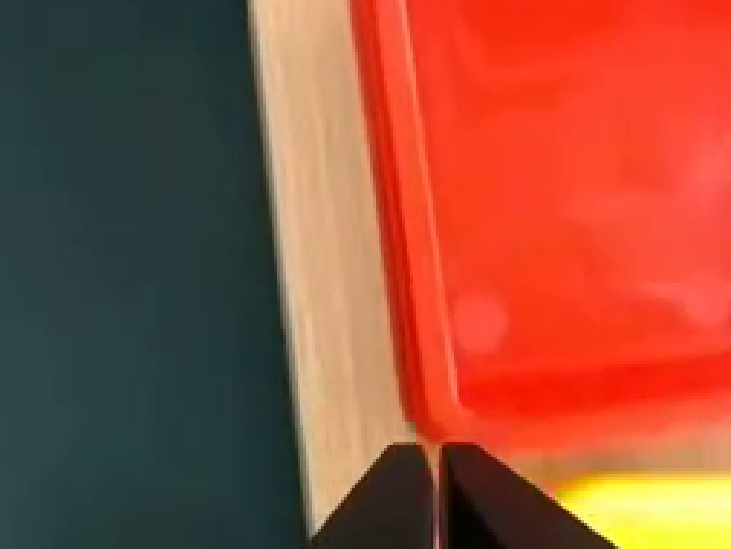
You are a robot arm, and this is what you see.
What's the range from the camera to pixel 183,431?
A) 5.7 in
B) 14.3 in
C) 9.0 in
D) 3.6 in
C) 9.0 in
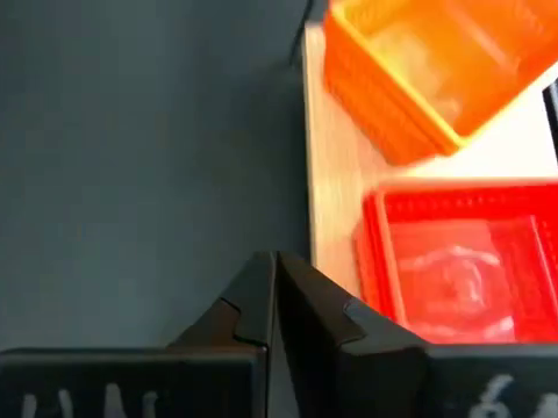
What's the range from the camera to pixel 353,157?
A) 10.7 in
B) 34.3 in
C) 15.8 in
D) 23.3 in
A) 10.7 in
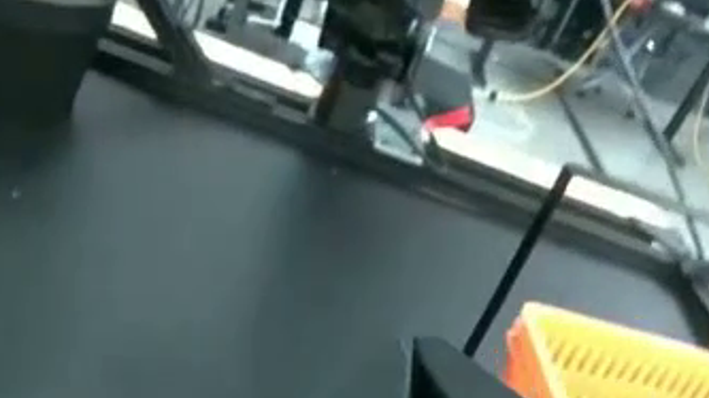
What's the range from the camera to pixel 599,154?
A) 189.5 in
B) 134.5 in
B) 134.5 in
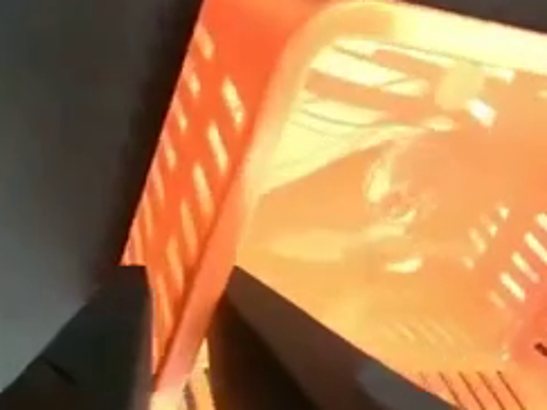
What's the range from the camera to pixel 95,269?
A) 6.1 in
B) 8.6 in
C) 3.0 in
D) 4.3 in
A) 6.1 in
